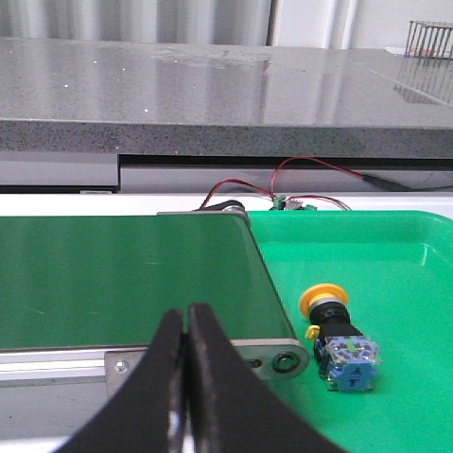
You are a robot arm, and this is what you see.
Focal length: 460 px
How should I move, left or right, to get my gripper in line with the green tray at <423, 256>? Right
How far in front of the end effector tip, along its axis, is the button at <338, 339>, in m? 0.175 meters
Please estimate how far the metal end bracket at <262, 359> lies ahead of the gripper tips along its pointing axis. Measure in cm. 12.2 centimeters
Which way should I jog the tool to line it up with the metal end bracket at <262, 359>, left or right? Right
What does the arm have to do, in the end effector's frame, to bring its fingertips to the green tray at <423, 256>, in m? 0.235 meters to the right, 0.133 meters down, 0.331 meters forward
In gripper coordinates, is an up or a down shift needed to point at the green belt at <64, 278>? Down
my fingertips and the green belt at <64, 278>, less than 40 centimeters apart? Yes
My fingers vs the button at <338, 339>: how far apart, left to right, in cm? 10.2 centimeters to the right
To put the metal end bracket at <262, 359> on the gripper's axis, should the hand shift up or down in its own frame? Down
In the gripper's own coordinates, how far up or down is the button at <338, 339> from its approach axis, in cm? 12.2 centimeters down
